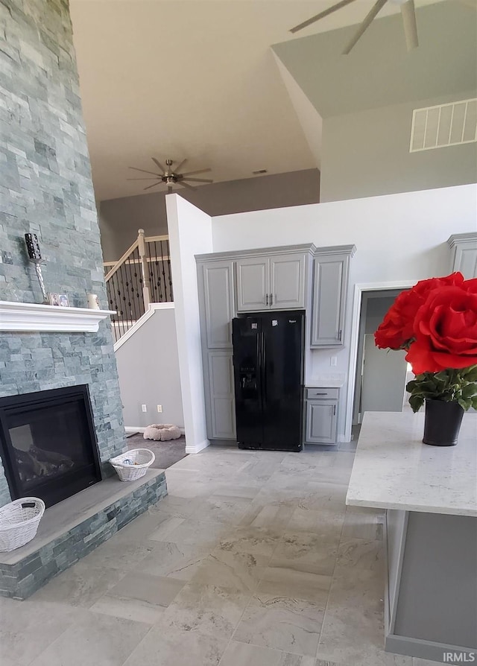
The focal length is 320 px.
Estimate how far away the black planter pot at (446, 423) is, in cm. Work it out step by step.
Edges: (443, 400), (443, 447)
Physical size ~ 17.9 cm
Size in the image = 447 - 400 = 47 px
Distance from the camera = focal length * physical size / size in the image = 320 * 17.9 / 47 = 121.9 cm
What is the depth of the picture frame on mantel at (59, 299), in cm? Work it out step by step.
Edges: (47, 299), (69, 300)
Physical size ~ 15.6 cm
Size in the image = sqrt((69 - 47)**2 + (300 - 299)**2) = 22 px
Distance from the camera = focal length * physical size / size in the image = 320 * 15.6 / 22 = 226.9 cm
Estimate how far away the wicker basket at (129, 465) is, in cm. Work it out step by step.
Edges: (116, 472), (154, 455)
Physical size ~ 35.9 cm
Size in the image = sqrt((154 - 116)**2 + (472 - 455)**2) = 42 px
Distance from the camera = focal length * physical size / size in the image = 320 * 35.9 / 42 = 273.5 cm
